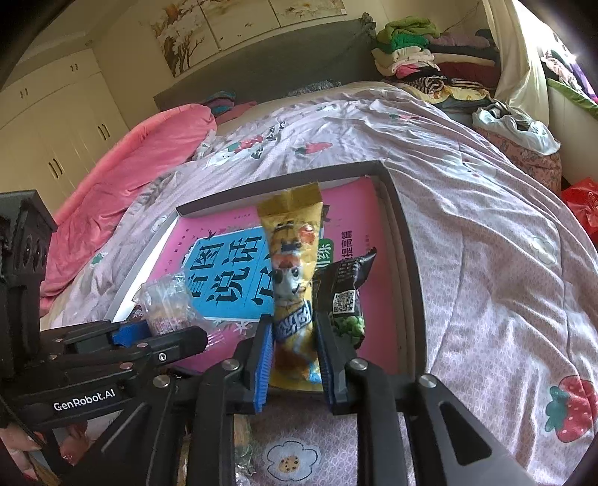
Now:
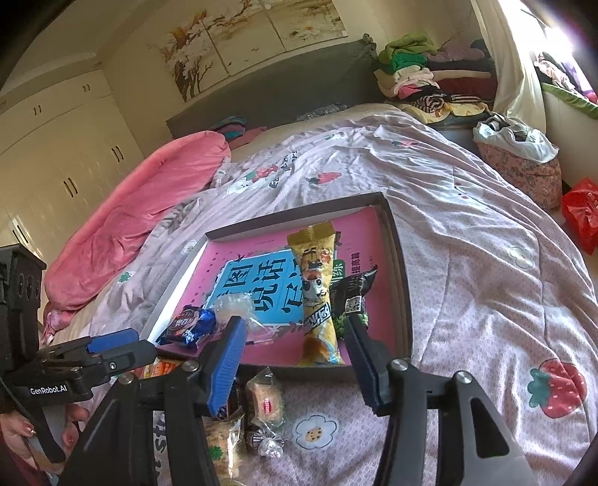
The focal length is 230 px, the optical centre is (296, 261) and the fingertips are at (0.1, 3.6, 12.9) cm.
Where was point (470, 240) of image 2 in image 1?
[486, 224]
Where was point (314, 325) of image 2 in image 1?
[288, 333]
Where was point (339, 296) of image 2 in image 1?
[325, 289]
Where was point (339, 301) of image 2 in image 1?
[325, 297]
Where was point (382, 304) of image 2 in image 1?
[381, 302]
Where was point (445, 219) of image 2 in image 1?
[456, 197]
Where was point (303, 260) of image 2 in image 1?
[275, 239]
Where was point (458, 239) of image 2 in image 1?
[473, 221]
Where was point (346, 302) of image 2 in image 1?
[334, 298]
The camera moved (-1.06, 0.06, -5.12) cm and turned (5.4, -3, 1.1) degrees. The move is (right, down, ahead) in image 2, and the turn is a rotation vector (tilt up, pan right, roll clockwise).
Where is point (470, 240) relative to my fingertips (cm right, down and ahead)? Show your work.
In image 1: (486, 224)
Lens distortion: too large to triangulate
Depth ≈ 19.6 cm
Right of the camera ≈ 18.8 cm
Down from the camera ≈ -2.3 cm
From the fingertips = (right, down, depth) − fingertips = (18.8, -2.3, 19.6) − (0.1, 3.6, 12.9) = (18.7, -5.9, 6.7) cm
Between the fingers? no
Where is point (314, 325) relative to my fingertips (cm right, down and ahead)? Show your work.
In image 1: (288, 333)
Lens distortion: small
Corrected for the turn = (288, 333) rotated by (-5.4, 3, -1.1) degrees = (302, 358)
Disparity in y = 358 − 325 = 33 px
Pixels from centre = 358 − 261 = 97 px
Depth = (focal length × move down − pixels from centre × move ahead) / disparity = (230 × 0.06 − 97 × (-5.12)) / 33 = (13.8 − (-496.64)) / 33 = 510.44 / 33 = 15.5 cm
Right of the camera = (x − centre x) × depth / focal length = (314 − 296) × 15.5 / 230 = 1.2 cm
Down from the camera = (y − centre y) × depth / focal length = (325 − 261) × 15.5 / 230 = 4.3 cm
From the fingertips = (right, down, depth) − fingertips = (1.2, 4.3, 15.5) − (0.1, 3.6, 12.9) = (1.1, 0.7, 2.6) cm
Between the fingers? no
